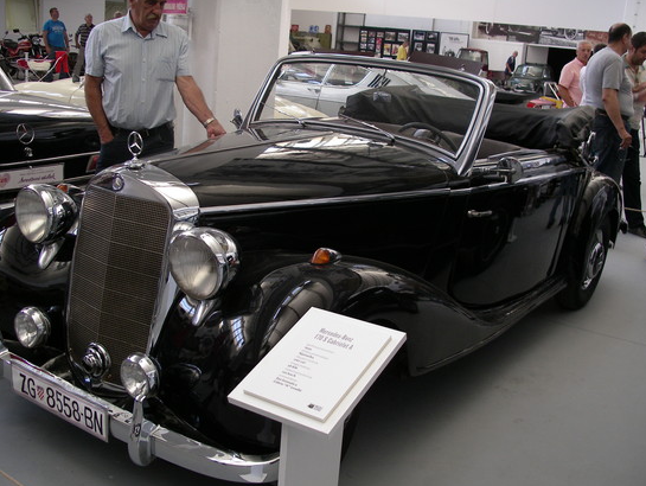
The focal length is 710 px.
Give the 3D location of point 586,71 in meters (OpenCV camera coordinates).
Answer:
(2.35, -1.53, 6.38)

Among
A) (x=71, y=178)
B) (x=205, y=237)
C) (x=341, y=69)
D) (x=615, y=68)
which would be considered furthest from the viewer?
(x=615, y=68)

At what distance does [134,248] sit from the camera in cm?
249

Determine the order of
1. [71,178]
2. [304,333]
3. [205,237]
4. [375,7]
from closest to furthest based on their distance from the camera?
[304,333] < [205,237] < [71,178] < [375,7]

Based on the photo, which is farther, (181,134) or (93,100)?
(181,134)

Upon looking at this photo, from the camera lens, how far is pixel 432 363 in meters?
2.85

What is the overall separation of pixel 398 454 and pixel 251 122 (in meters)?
1.91

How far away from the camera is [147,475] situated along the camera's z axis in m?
2.56

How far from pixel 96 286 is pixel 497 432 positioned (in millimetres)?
1839

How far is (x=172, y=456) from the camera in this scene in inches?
84.1

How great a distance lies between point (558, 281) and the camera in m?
4.42

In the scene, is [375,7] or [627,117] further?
[375,7]

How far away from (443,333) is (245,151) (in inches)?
44.9

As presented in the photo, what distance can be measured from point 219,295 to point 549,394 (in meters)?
2.00

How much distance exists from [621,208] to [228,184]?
3495mm

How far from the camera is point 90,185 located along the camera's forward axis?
267 centimetres

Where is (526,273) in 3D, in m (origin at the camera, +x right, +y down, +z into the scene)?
(1.16, 0.17, 4.04)

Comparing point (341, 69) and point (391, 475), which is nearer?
point (391, 475)

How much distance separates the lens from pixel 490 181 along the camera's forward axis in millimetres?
3486

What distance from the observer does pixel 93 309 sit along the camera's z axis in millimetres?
2569

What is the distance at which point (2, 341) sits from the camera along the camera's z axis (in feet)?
8.70

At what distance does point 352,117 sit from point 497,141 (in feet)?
3.95

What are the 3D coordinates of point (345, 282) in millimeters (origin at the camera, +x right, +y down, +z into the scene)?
(77, 136, 2416)
